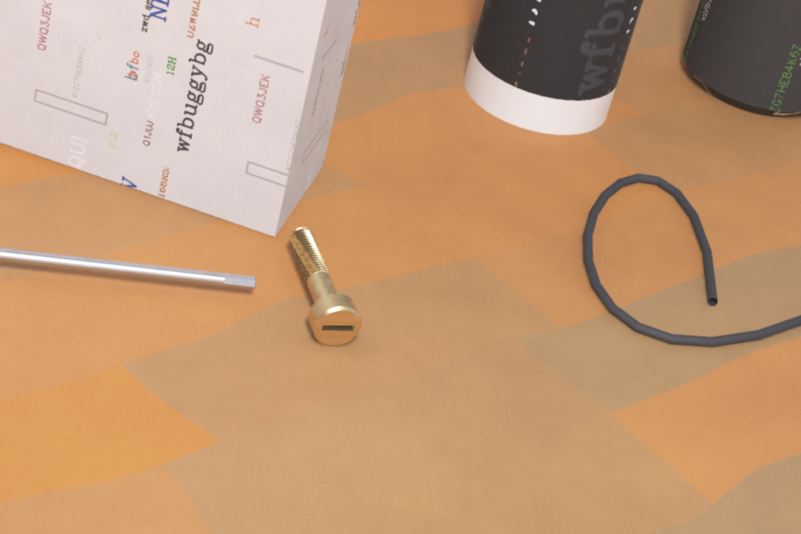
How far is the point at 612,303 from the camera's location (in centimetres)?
68.5

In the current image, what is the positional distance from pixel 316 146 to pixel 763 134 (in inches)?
8.24

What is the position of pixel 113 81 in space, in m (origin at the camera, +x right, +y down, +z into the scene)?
(-0.092, -0.060, 0.667)

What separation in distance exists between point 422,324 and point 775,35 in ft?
0.76

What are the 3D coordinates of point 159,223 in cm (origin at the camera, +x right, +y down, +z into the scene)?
(-7.8, -1.4, 67.2)

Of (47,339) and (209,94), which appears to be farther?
(209,94)

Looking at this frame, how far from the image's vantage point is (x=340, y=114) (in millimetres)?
757

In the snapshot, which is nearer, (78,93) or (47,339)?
(47,339)

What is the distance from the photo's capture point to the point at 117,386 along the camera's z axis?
59.7 centimetres

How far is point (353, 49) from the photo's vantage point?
0.80m

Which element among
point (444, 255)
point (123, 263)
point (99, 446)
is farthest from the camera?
point (444, 255)

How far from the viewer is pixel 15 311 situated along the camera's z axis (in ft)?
2.02

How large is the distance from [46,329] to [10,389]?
32 millimetres

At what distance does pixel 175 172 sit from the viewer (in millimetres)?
677

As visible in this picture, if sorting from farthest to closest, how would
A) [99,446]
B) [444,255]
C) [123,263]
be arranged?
1. [444,255]
2. [123,263]
3. [99,446]

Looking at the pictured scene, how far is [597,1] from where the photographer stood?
2.460 feet

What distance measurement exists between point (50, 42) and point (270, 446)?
6.43 inches

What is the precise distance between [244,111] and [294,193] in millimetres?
41

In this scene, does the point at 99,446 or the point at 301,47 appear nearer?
the point at 99,446

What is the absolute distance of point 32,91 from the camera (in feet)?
2.22

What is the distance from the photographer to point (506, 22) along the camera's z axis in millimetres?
765

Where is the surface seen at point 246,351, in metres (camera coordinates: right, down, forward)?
(-0.046, 0.025, 0.625)

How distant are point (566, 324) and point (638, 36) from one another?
229 mm
